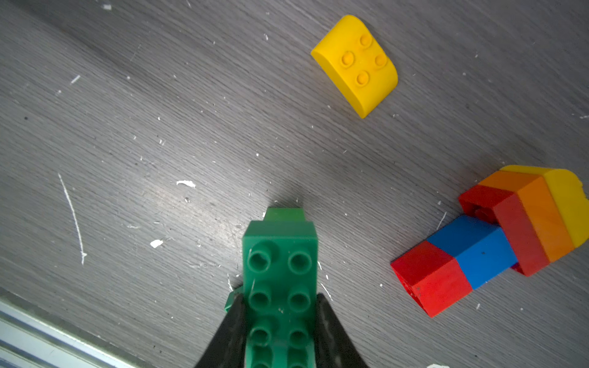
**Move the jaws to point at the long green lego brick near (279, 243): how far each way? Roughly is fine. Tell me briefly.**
Approximately 3 millimetres left and 33 millimetres up.

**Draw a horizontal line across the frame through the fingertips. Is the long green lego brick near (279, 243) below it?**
No.

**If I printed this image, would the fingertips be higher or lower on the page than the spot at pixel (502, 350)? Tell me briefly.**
In the image, the fingertips appear higher than the spot at pixel (502, 350).

